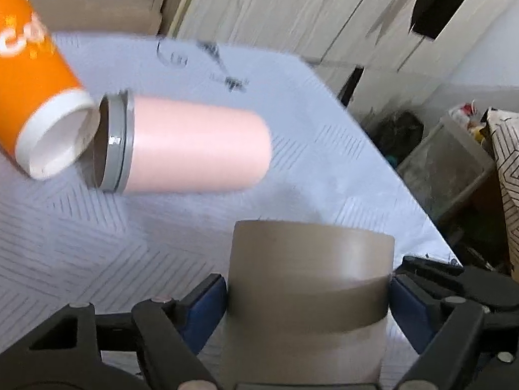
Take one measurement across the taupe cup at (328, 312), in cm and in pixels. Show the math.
True span ≈ 5.9 cm
Endpoints: (228, 304), (386, 317)
Span in pixels = √((386 − 228)² + (317 − 304)²) = 159 px
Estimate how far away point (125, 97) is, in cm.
19.1
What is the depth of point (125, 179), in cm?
19.5
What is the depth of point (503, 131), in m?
0.656
